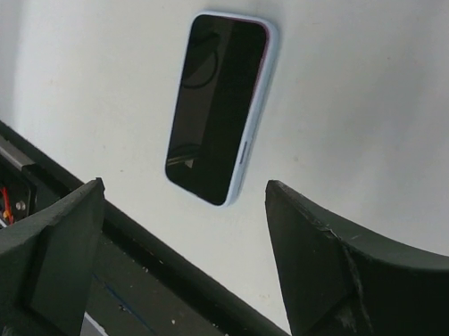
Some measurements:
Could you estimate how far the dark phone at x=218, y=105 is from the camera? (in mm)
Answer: 273 millimetres
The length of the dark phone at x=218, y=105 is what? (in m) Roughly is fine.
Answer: 0.15 metres
